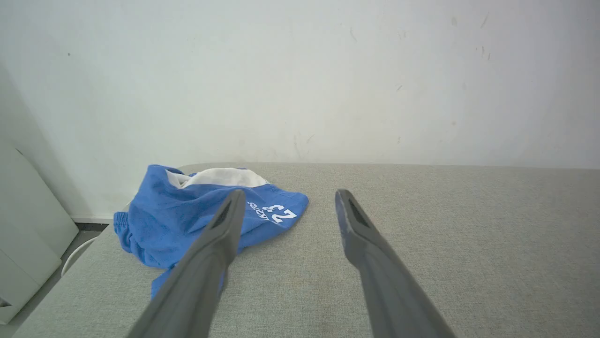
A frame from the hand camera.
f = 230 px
Question: How far does the garment located at (183,218) lie from the point of view of this shot? Round it. Reply in plain English.
Answer: Around 9 inches.

Question: What's the depth of the surface at (192,202) in this frame? Round it. Reply in plain English.
Answer: Looks like 9 inches.

Question: Are the camera and the surface at (418,33) separated by more than 7 inches?
Answer: yes

Question: Depth check: is the surface at (353,91) in front of the surface at (163,160) from the camera's point of view?
Answer: yes

